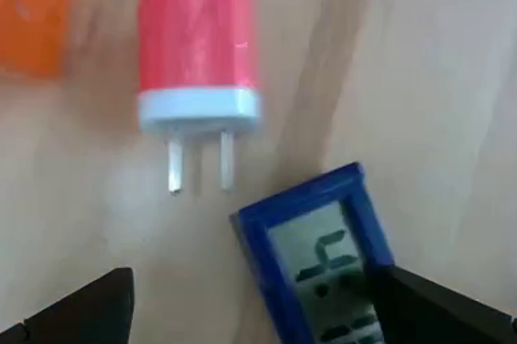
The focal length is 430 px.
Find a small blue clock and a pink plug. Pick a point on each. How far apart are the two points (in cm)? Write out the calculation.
Small blue clock: at (344, 296), depth ≈ 11.2 cm
Pink plug: at (197, 61), depth ≈ 10.4 cm
Difference across the image ≈ 7.0 cm
Depth difference = 11.2 - 10.4 = 0.8 cm
Distance = √(difference across the image² + depth difference²) = √(7.0² + 0.8²) = 7.0 cm
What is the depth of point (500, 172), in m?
0.133
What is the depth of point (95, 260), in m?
0.138
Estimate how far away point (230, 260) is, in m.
0.137
